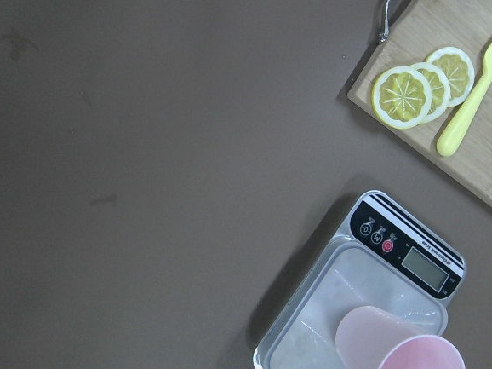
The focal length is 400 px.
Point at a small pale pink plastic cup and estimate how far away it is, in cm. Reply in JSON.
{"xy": [374, 339], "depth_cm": 30.2}
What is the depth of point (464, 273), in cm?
40.4
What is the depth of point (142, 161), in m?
0.35
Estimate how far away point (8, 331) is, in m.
0.34
